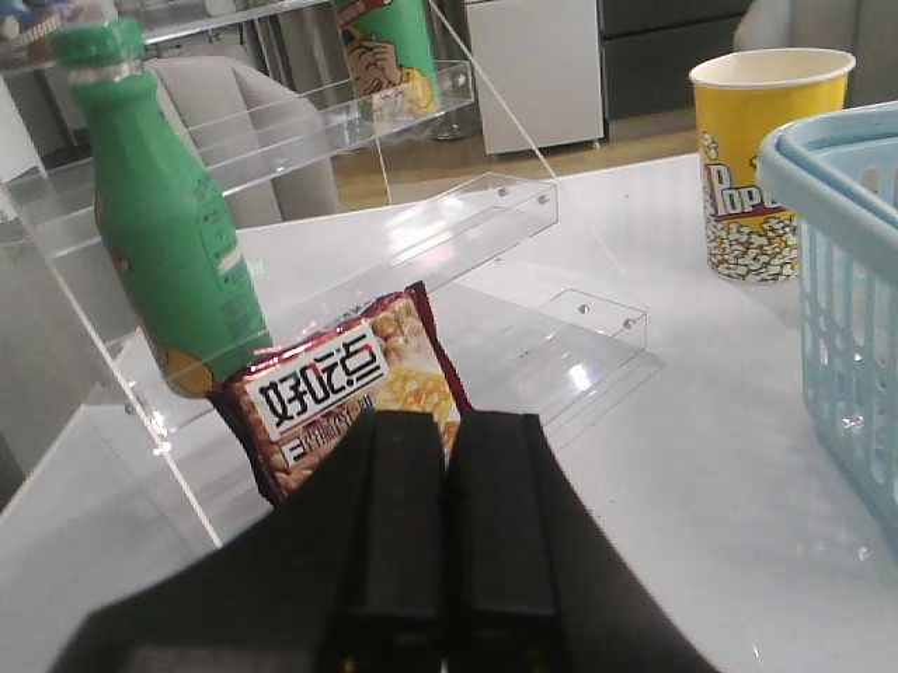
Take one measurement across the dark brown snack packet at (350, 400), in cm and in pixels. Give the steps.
Actual span ≈ 13.8 cm
Endpoints: (241, 443), (449, 362)
Apparent span = √((449 − 241)² + (443 − 362)²) = 223 px
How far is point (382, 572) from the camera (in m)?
0.077
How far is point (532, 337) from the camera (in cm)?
59.2
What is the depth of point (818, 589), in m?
0.344
